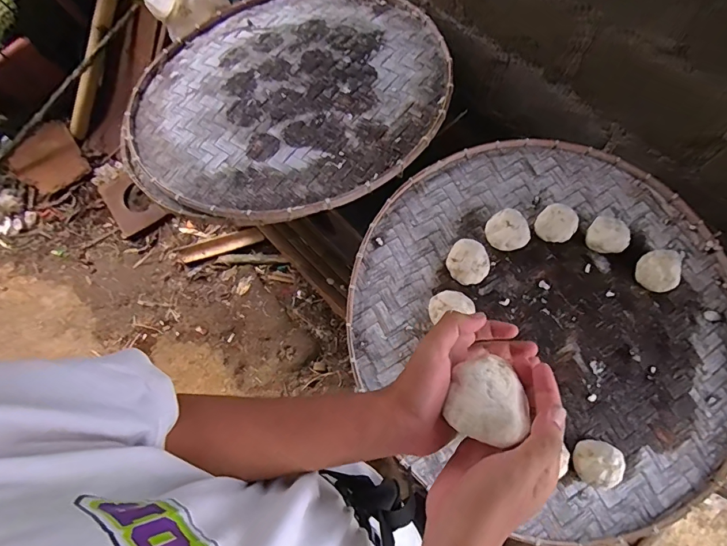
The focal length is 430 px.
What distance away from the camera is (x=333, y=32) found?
39.40 inches

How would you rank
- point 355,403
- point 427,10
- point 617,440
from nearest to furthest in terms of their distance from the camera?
point 355,403 → point 617,440 → point 427,10

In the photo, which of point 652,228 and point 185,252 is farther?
point 185,252

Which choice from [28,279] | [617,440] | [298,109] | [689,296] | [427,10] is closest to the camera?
[617,440]

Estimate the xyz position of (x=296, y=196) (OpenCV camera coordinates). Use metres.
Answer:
(-0.127, -0.142, 0.825)

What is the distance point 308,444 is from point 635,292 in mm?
689

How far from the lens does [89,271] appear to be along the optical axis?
1459mm

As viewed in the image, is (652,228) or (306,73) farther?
(306,73)

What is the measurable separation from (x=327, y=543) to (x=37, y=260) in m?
1.571

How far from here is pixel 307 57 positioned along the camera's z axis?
967mm

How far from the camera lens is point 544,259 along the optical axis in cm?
79.1

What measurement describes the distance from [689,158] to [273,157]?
823mm

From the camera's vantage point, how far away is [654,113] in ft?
2.813

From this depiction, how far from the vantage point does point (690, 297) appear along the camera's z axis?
75.5cm

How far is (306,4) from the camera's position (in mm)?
1091

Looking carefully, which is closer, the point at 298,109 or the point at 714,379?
the point at 714,379

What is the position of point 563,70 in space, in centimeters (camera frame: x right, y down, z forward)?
(42.8, -43.1, 93.6)

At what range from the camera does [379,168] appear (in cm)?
83.8

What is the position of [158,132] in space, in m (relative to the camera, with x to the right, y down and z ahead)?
(-0.437, -0.296, 0.933)

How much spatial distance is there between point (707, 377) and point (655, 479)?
0.199 metres

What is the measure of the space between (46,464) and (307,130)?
791mm

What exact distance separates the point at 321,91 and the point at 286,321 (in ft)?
2.439

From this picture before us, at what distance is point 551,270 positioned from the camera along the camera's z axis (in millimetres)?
784
